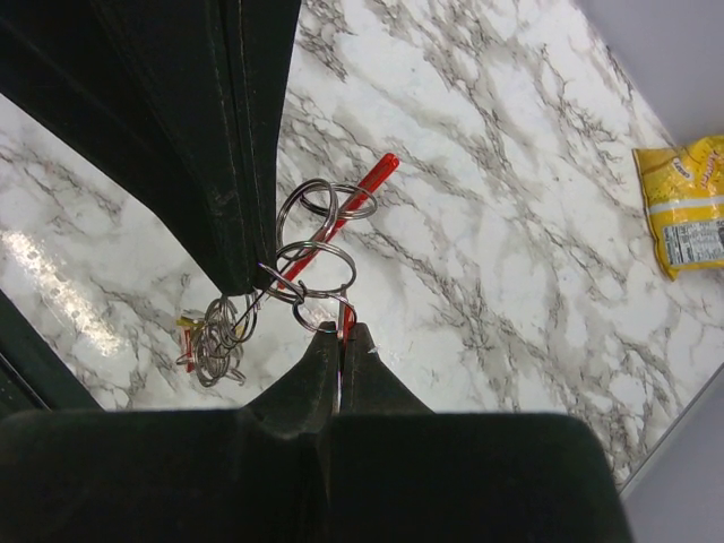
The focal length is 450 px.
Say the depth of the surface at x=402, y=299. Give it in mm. 466 mm
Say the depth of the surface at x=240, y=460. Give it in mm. 37 mm
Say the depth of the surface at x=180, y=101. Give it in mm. 71 mm
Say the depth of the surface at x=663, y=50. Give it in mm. 528 mm
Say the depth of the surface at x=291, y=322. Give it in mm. 436 mm
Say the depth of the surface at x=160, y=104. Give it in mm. 69 mm
